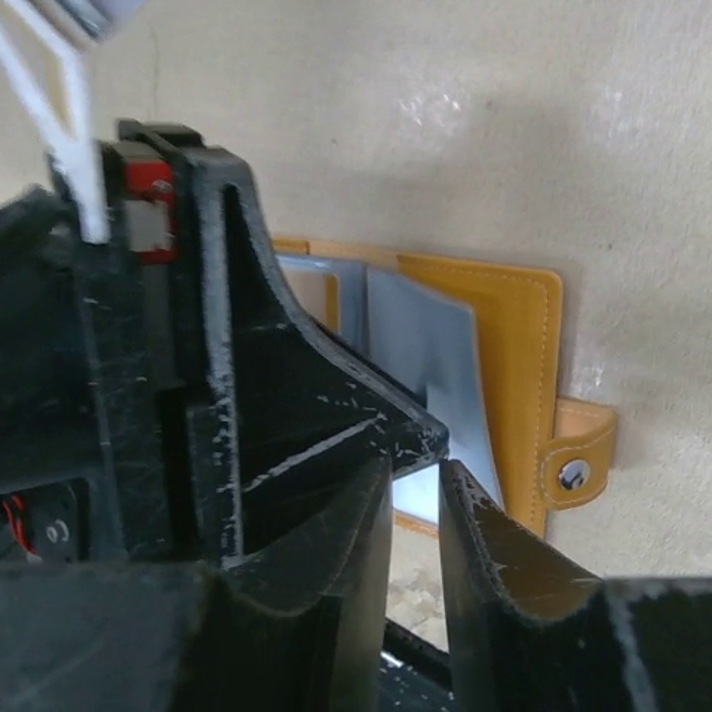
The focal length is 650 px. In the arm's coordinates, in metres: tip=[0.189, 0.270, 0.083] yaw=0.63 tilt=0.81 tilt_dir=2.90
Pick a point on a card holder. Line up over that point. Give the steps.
Card holder: at (571, 467)
Spot straight below the gripper: (536, 406)
Error right in the picture ≈ 0.018 m
Error up in the picture ≈ -0.012 m
Picture right, in the arm's axes = (cos(yaw), sin(yaw)) = (cos(0.63), sin(0.63)) = (0.808, 0.589)
Picture up, in the arm's axes = (-sin(yaw), cos(yaw)) = (-0.589, 0.808)
Move = error right × picture right + error up × picture up = 0.018 × (0.808, 0.589) + (-0.012) × (-0.589, 0.808) = (0.022, 0.001) m
Target = tip + move = (0.189, 0.270) + (0.022, 0.001) = (0.211, 0.271) m
Length of the move = √(0.022² + 0.001²) = 0.022 m
Already lined up (within 0.02 m)? 0.022 ≥ 0.02, so no
